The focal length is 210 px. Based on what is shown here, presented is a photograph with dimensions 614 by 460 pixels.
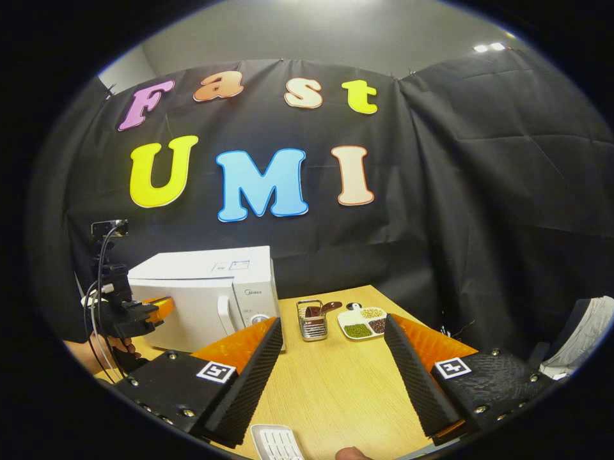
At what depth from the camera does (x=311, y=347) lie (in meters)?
0.432

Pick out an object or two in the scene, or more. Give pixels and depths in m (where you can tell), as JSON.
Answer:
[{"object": "wire utensil holder", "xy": [311, 320]}, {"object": "microwave oven", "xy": [207, 291], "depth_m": 0.367}]

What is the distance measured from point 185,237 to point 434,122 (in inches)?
48.19

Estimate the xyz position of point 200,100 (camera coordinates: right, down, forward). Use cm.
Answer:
(-50.9, -66.2, 66.0)

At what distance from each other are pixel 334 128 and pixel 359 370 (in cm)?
100.5

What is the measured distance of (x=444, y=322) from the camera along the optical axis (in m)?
0.862

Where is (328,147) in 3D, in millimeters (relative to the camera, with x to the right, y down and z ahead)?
(85, -411, 823)

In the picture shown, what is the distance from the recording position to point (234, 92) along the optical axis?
27.42 inches

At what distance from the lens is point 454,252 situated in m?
0.708

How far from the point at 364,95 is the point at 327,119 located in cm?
32.3

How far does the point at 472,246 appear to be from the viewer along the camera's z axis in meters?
0.639

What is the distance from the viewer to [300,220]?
0.807m

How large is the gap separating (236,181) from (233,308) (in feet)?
1.795

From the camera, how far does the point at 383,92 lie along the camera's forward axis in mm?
876

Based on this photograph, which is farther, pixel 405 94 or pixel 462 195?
pixel 405 94

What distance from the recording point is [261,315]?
1.290 feet

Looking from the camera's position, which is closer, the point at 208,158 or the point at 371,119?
the point at 208,158
